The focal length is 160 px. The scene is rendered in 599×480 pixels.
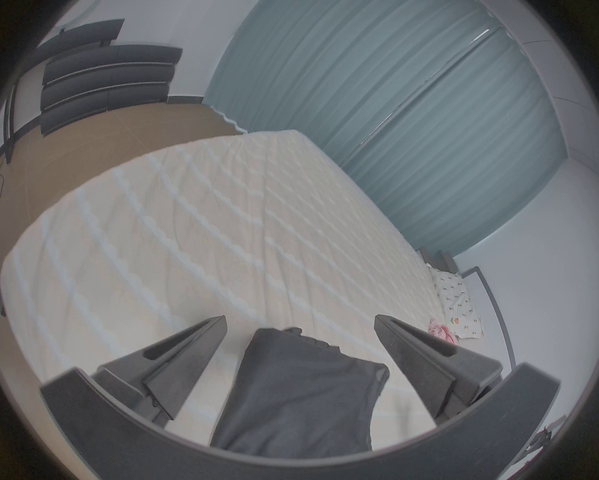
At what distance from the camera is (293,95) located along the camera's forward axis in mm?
1130

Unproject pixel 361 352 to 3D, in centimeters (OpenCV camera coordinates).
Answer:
(14.3, 25.7, 31.2)

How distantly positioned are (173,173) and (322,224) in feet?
1.339

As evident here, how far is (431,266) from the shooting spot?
4.627ft

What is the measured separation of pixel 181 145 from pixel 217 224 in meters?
0.229

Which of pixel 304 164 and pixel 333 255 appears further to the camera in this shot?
pixel 304 164

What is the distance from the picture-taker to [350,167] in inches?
52.89

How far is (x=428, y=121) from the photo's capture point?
2.925ft

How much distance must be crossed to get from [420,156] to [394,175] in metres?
0.290

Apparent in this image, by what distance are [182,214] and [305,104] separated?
147.4 centimetres

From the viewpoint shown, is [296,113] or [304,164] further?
[296,113]

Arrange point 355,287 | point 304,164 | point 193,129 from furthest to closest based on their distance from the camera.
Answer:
point 193,129, point 304,164, point 355,287

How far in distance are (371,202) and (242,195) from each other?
3.348 feet

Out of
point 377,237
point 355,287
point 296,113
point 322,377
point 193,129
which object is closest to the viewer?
point 322,377

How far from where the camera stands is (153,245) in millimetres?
188

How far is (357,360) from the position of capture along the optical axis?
0.272 m

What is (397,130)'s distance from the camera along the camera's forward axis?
1033 mm

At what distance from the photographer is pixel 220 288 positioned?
0.736 ft

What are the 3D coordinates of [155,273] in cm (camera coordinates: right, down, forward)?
(-19.5, 4.5, 17.5)

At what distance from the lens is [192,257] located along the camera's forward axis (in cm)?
22.1

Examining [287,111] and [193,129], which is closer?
[193,129]

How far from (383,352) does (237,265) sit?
1.424 feet

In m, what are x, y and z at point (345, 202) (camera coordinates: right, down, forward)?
(0.218, -0.177, 0.734)
